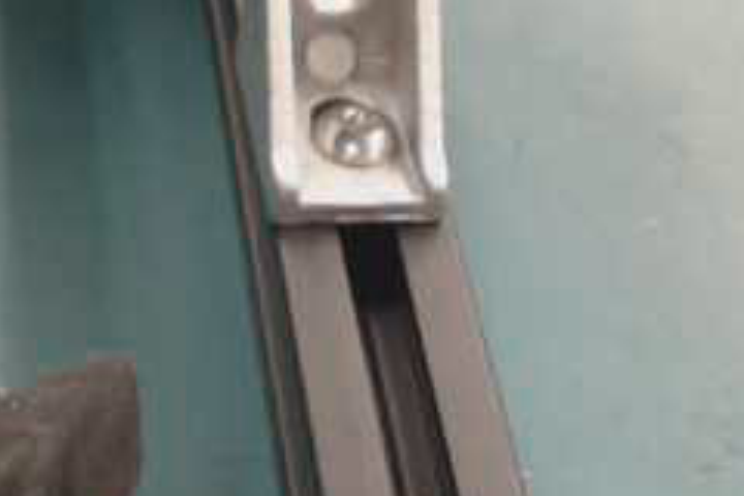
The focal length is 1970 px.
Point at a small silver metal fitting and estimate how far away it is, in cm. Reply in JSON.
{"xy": [342, 51], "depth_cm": 21.7}
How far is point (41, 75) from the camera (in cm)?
27.2
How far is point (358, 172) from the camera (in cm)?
20.7
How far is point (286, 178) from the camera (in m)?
0.20
